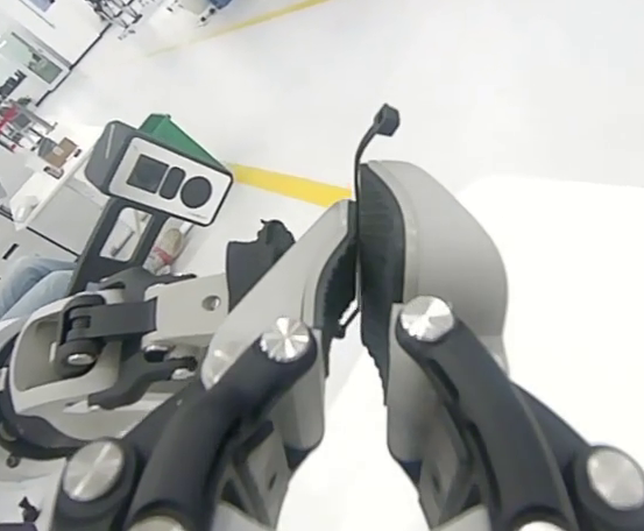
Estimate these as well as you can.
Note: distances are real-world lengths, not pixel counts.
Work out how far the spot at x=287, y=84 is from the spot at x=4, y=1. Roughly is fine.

451 cm or so.

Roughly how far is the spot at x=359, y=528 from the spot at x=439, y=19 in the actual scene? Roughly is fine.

The distance is about 228 cm.

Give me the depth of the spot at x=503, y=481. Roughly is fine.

Approximately 7 cm.

